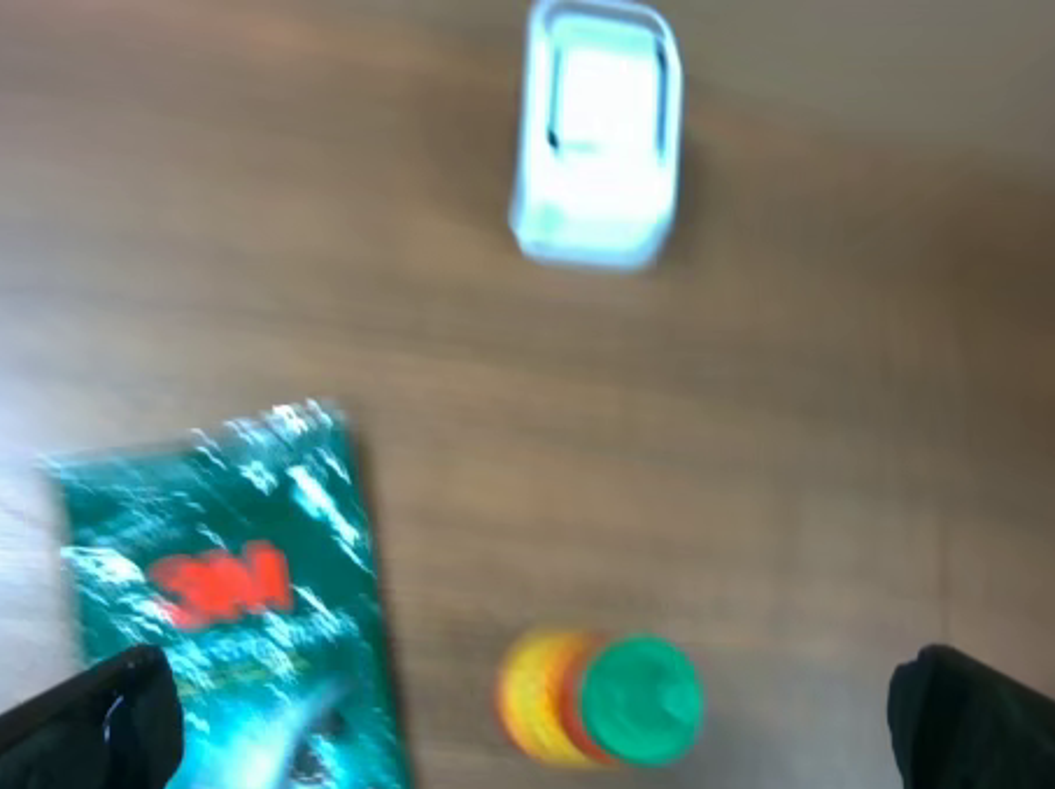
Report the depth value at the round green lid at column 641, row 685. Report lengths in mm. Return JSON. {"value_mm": 252}
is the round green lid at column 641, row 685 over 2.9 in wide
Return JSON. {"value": false}
